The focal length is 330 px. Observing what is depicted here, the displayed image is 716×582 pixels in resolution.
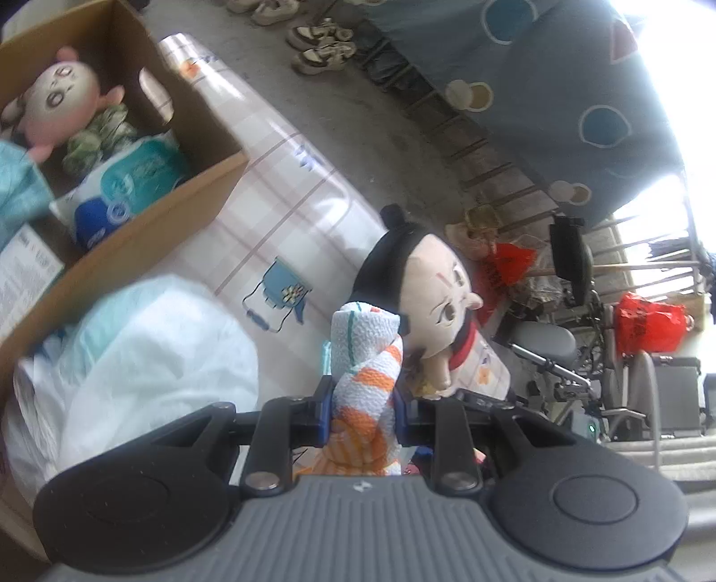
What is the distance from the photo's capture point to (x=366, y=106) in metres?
1.137

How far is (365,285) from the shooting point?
1.096 feet

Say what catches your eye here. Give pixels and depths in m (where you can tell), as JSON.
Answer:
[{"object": "checked tablecloth", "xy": [287, 188], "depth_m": 0.363}, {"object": "pink plush doll", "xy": [63, 94]}, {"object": "black-haired plush doll", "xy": [430, 287], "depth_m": 0.321}, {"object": "teal tissue pack", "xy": [130, 184], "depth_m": 0.218}, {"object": "rolled white towel", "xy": [365, 340], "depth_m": 0.131}, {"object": "open cardboard box", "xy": [148, 224], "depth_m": 0.175}]

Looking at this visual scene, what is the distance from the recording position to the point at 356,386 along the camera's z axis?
4.73 inches

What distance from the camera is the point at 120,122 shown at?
0.227m

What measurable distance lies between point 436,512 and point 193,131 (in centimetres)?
30.8

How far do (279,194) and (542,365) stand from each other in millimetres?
885

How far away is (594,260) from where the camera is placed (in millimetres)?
1350

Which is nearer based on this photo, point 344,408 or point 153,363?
point 344,408

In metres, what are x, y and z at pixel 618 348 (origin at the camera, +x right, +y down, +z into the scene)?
(0.983, 0.164, 0.986)

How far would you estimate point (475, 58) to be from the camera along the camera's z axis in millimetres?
902

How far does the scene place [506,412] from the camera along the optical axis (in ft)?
0.293

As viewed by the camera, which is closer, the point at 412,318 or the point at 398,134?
the point at 412,318

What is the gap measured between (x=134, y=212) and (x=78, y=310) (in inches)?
3.79

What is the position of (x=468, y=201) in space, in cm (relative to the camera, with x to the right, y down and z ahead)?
(49.7, -47.8, 142.5)

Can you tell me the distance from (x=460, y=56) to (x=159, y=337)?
128.3cm

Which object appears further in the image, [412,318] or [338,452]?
[412,318]

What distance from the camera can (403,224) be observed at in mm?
356
